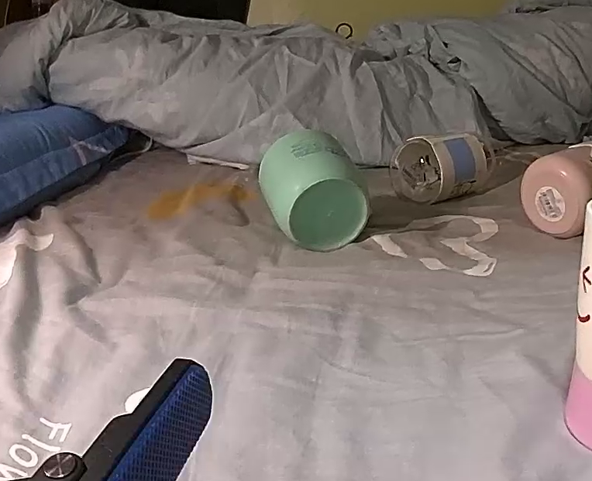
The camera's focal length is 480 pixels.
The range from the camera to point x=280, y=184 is 15.9 inches.
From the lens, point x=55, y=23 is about 24.4 inches away.
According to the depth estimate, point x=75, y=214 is 20.2 inches from the camera.
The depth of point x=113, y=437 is 3.3 inches.
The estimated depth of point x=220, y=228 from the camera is 17.4 inches.
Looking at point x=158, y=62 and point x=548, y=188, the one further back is point x=158, y=62.
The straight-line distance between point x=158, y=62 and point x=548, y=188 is 22.3 inches.
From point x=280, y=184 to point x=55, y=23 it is 20.4 inches.
